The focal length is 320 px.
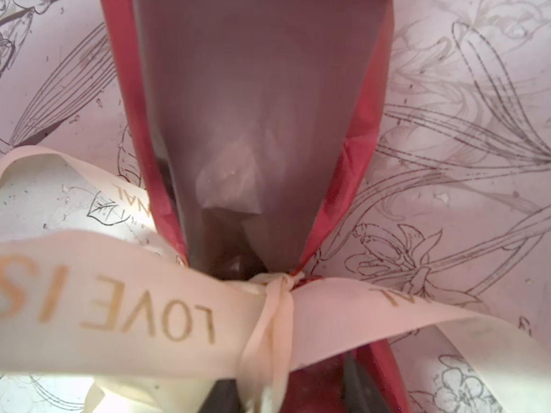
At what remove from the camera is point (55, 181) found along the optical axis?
0.709ft

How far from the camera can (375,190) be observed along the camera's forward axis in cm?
13.6

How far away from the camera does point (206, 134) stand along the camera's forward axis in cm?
8.3

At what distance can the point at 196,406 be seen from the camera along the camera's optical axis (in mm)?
88

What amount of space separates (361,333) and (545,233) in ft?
0.267

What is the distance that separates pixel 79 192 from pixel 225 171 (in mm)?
163

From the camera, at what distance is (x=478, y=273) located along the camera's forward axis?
0.398 feet

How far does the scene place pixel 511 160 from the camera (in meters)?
0.116

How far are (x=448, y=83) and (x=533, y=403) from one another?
11.7 cm

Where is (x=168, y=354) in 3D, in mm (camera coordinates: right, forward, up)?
(-23, 72, -30)

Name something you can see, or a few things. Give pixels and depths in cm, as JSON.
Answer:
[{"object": "cream lettered ribbon", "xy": [90, 311], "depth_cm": 6.3}]

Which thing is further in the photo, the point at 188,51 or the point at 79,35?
the point at 79,35

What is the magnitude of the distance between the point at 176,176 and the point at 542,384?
0.475ft

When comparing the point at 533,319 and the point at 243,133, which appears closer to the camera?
the point at 243,133

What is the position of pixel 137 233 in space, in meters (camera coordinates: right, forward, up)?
(-0.079, 0.189, -0.014)

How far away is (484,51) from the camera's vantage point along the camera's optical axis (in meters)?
0.119

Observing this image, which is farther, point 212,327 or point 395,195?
point 395,195

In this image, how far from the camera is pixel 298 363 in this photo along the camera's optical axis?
8.8 centimetres
